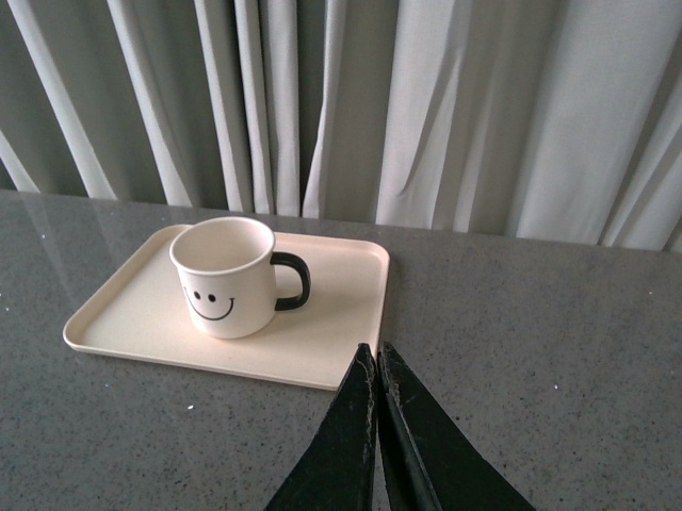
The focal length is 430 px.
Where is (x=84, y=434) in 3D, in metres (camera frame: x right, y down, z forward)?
(-0.202, 0.137, 0.330)

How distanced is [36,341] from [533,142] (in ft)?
1.903

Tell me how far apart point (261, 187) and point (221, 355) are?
0.274 metres

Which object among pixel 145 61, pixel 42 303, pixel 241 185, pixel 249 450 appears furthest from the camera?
pixel 241 185

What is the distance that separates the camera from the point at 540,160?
498 mm

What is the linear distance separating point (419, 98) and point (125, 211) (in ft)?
1.501

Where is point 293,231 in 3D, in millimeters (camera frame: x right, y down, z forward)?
(-66, -40, 583)

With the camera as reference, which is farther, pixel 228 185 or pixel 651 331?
pixel 228 185

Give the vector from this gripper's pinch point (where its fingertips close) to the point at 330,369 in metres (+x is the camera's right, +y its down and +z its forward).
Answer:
(-0.017, 0.076, 0.282)

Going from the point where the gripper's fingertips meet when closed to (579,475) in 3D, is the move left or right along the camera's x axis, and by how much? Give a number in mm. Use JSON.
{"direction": "right", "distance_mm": 164}

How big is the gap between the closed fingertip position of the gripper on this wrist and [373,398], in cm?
2.1

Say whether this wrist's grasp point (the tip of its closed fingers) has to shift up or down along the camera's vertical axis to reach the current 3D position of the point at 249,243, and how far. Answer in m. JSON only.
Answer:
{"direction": "up", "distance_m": 0.040}

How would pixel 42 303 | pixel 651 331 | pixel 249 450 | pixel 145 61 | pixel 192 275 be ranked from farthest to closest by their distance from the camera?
1. pixel 145 61
2. pixel 42 303
3. pixel 651 331
4. pixel 192 275
5. pixel 249 450

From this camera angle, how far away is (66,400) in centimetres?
35.6

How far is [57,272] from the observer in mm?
507

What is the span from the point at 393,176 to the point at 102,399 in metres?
0.393

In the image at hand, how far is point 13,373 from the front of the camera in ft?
1.247

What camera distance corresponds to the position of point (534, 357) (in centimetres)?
39.5

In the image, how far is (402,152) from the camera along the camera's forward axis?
20.03 inches

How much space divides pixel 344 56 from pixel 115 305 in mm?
370

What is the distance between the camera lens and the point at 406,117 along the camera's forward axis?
47.8cm

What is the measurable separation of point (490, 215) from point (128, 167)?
54.0 centimetres

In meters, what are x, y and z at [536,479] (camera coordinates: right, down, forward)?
(0.140, 0.158, 0.302)

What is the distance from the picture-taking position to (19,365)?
1.270 ft

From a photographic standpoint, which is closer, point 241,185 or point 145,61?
point 145,61

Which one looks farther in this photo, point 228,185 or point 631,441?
point 228,185

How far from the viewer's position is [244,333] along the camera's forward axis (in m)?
0.404
